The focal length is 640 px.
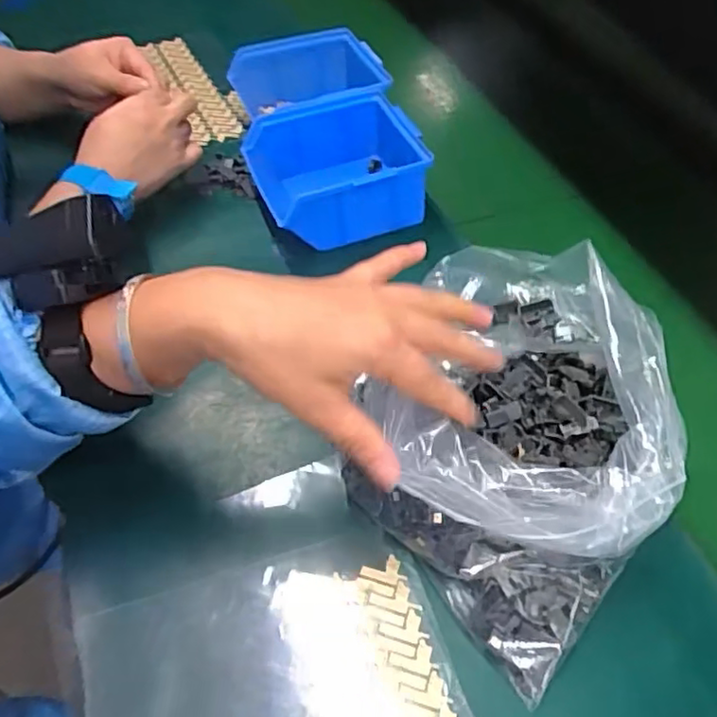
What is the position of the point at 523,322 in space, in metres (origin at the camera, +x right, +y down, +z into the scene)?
(0.105, -0.023, 0.400)

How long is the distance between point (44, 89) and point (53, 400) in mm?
423

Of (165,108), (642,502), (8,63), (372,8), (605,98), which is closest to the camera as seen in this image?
(642,502)

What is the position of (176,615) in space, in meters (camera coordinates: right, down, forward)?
(-0.099, 0.141, 0.352)

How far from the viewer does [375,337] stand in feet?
0.954

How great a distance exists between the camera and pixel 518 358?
0.401 metres

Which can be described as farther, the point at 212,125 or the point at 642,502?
the point at 212,125

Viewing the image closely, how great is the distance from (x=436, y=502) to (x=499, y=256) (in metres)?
0.162

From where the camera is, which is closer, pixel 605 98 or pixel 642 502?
pixel 642 502

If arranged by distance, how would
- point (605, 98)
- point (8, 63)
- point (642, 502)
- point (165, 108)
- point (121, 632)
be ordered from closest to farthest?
point (642, 502) < point (121, 632) < point (165, 108) < point (8, 63) < point (605, 98)

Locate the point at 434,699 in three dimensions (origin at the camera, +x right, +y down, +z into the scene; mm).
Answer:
(39, 174, 319)

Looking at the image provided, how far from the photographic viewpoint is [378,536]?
37.7 centimetres

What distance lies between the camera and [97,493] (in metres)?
0.403

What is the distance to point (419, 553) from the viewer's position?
355 mm

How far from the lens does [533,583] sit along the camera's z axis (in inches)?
12.65

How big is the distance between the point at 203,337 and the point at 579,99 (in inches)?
27.38

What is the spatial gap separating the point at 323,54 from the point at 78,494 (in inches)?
18.67

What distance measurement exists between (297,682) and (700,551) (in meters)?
0.241

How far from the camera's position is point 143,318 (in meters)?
0.299

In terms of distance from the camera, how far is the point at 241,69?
64.5cm

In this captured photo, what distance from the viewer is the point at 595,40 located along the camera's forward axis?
2.656 ft

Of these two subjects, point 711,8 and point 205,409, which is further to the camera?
point 711,8

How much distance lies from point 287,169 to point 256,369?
34.9 centimetres
